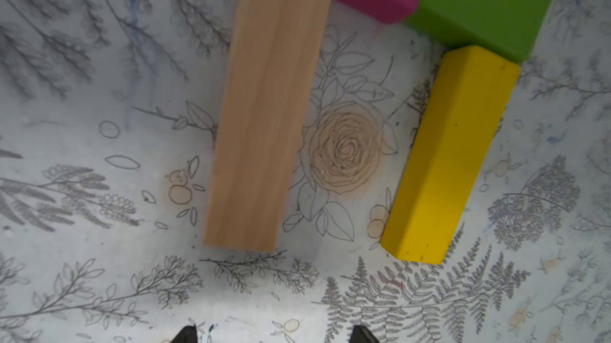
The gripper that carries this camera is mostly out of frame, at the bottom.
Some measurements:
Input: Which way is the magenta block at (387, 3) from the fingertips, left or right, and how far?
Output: right 4cm
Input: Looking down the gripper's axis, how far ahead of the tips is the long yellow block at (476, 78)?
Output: about 5cm
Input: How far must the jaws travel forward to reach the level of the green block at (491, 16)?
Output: about 6cm
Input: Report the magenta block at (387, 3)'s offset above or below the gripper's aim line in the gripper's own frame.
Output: up 11cm
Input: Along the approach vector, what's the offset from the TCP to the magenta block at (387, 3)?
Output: about 5cm
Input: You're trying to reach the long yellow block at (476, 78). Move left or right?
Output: right
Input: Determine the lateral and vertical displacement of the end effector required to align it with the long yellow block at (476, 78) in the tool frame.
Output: right 8cm, then up 9cm
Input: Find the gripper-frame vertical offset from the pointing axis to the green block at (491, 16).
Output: up 11cm
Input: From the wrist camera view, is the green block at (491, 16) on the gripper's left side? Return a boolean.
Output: false
